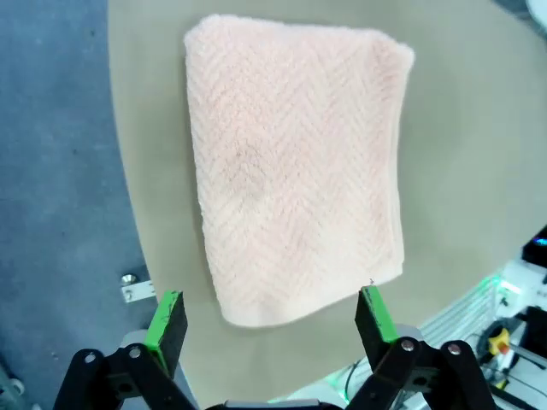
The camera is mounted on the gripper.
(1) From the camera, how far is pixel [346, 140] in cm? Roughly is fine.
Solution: 27 cm
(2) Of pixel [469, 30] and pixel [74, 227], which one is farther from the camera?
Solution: pixel [74, 227]
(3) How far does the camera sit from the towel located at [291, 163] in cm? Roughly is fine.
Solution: 26 cm
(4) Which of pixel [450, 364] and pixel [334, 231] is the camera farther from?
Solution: pixel [334, 231]
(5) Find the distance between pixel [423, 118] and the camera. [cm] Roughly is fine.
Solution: 38 cm
